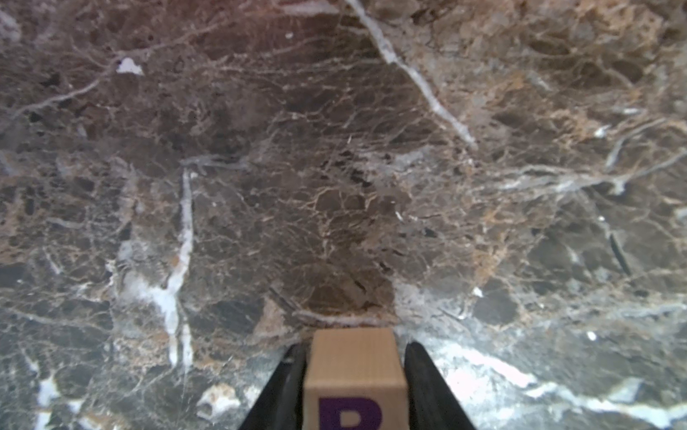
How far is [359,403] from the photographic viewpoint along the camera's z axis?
7.8 centimetres

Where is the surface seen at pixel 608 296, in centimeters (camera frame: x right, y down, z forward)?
(9.9, 2.8, 10.4)

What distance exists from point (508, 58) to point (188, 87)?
0.383 feet

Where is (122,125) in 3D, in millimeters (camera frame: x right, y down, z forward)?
(-81, -31, 104)

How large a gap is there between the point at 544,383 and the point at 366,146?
108 mm

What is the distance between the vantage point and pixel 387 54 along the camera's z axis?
0.10 metres

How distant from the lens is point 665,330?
4.12 inches

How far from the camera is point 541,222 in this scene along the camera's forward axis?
0.335 feet

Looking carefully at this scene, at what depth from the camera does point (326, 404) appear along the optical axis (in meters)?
0.08

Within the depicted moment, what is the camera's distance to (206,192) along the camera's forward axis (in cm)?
10.6

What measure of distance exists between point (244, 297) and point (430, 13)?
0.12m

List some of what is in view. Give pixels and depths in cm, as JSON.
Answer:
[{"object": "letter block", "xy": [354, 370], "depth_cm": 8.3}]

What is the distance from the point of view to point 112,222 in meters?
0.11

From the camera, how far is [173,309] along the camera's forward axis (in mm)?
111
